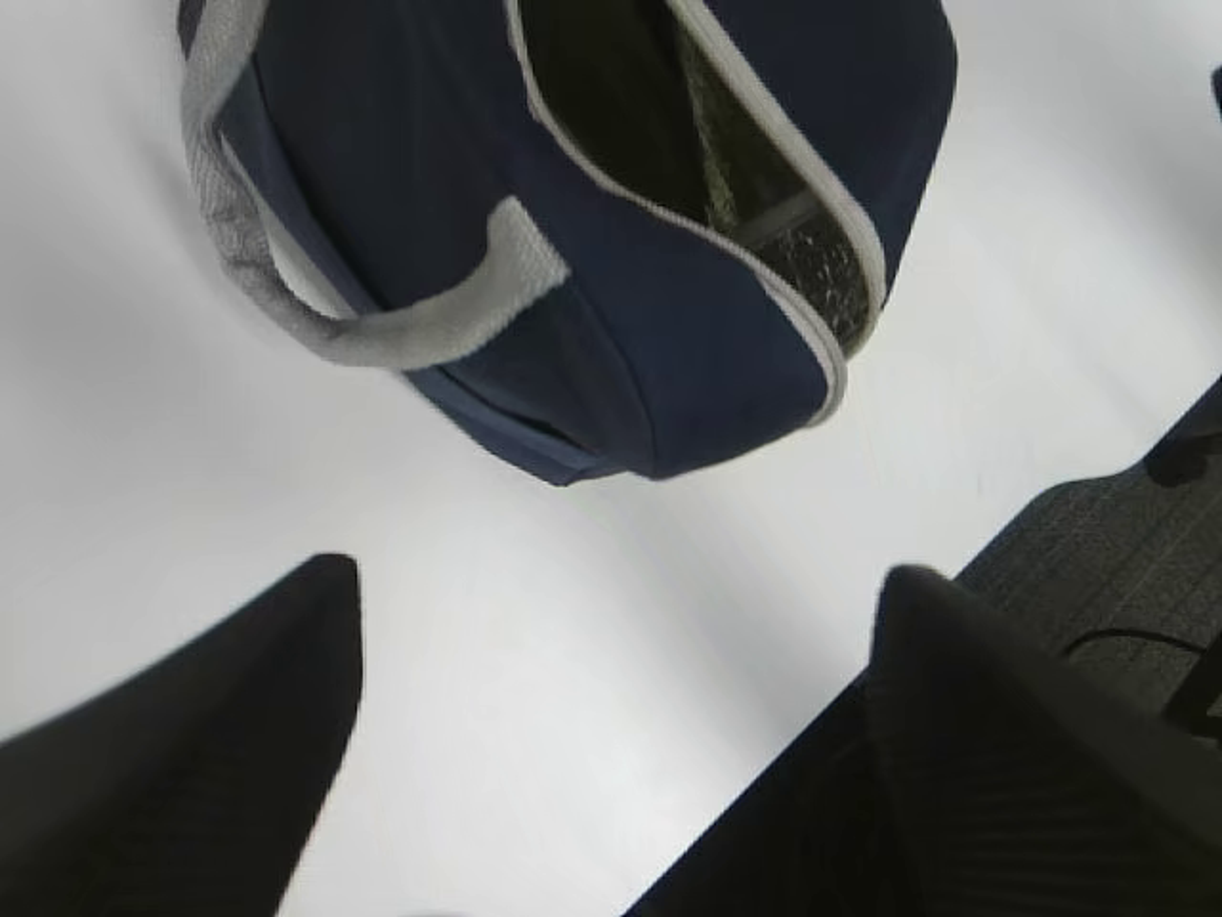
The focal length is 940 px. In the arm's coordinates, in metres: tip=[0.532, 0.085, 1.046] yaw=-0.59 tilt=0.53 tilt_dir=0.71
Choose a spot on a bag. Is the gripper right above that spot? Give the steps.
Bag: at (617, 220)
Going straight down, the gripper lands at: (519, 594)
Offset right in the picture ≈ 0.008 m
Offset up in the picture ≈ 0.085 m
Picture right, in the arm's axes = (cos(yaw), sin(yaw)) = (cos(-0.59), sin(-0.59)) = (0.831, -0.556)
Picture up, in the arm's axes = (-sin(yaw), cos(yaw)) = (0.556, 0.831)
Move = offset right * picture right + offset up * picture up = 0.008 * (0.831, -0.556) + 0.085 * (0.556, 0.831) = (0.054, 0.066) m
Target = tip + move = (0.532, 0.085) + (0.054, 0.066) = (0.586, 0.151) m
Length of the move = sqrt(0.054^2 + 0.066^2) = 0.085 m
Lined up (within 0.02 m)? 0.085 >= 0.02, so no
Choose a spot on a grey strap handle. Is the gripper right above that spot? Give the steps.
Grey strap handle: at (447, 325)
Going straight down, the gripper lands at: (519, 594)
Offset right in the picture ≈ -0.027 m
Offset up in the picture ≈ 0.071 m
Picture right, in the arm's axes = (cos(yaw), sin(yaw)) = (cos(-0.59), sin(-0.59)) = (0.831, -0.556)
Picture up, in the arm's axes = (-sin(yaw), cos(yaw)) = (0.556, 0.831)
Move = offset right * picture right + offset up * picture up = -0.027 * (0.831, -0.556) + 0.071 * (0.556, 0.831) = (0.017, 0.074) m
Target = tip + move = (0.532, 0.085) + (0.017, 0.074) = (0.549, 0.159) m
Length of the move = sqrt(0.017^2 + 0.074^2) = 0.076 m
Lined up (within 0.02 m)? 0.076 >= 0.02, so no
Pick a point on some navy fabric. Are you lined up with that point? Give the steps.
Navy fabric: at (860, 71)
Going straight down, the gripper lands at: (519, 594)
Offset right in the picture ≈ 0.078 m
Offset up in the picture ≈ 0.142 m
Picture right, in the arm's axes = (cos(yaw), sin(yaw)) = (cos(-0.59), sin(-0.59)) = (0.831, -0.556)
Picture up, in the arm's axes = (-sin(yaw), cos(yaw)) = (0.556, 0.831)
Move = offset right * picture right + offset up * picture up = 0.078 * (0.831, -0.556) + 0.142 * (0.556, 0.831) = (0.144, 0.075) m
Target = tip + move = (0.532, 0.085) + (0.144, 0.075) = (0.676, 0.160) m
Length of the move = sqrt(0.144^2 + 0.075^2) = 0.162 m
Lined up (within 0.02 m)? 0.162 >= 0.02, so no
